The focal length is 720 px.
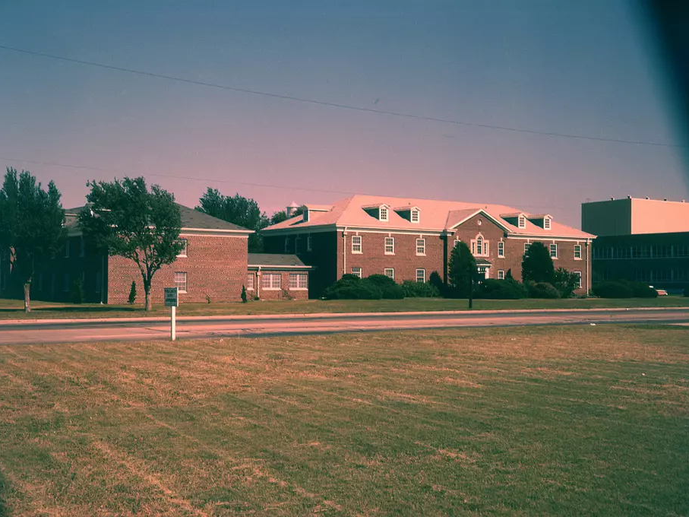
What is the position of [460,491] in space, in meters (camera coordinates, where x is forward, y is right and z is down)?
(6.88, 1.11, 2.23)

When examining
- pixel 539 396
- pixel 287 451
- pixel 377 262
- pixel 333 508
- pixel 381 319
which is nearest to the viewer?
pixel 333 508

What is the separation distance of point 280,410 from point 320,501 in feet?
13.5

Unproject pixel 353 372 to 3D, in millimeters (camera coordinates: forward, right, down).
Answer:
(14749, 188, 2331)

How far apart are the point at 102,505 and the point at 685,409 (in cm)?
854

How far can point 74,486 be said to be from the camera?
7.02 meters

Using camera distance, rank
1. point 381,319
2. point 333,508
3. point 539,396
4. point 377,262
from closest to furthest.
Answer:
point 333,508 < point 539,396 < point 381,319 < point 377,262

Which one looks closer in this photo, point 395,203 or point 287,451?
point 287,451

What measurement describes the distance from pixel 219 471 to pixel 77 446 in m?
2.14

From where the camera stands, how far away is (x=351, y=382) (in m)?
13.4

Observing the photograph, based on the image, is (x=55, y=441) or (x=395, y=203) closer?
(x=55, y=441)

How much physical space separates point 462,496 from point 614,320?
3038 cm

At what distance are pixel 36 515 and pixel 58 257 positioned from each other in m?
54.6

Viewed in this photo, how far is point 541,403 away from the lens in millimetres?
11226

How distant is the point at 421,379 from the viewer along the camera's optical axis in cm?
1380

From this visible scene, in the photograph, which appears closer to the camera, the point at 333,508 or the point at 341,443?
the point at 333,508

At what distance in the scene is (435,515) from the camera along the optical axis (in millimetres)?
6248

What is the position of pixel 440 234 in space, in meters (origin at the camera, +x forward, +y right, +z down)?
(68.73, 9.16, -2.29)

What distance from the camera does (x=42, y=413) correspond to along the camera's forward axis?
10.5 metres

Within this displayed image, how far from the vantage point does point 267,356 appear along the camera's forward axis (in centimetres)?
1736

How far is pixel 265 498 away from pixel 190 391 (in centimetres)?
599

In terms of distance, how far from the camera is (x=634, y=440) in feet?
29.0

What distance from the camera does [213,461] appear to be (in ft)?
25.9
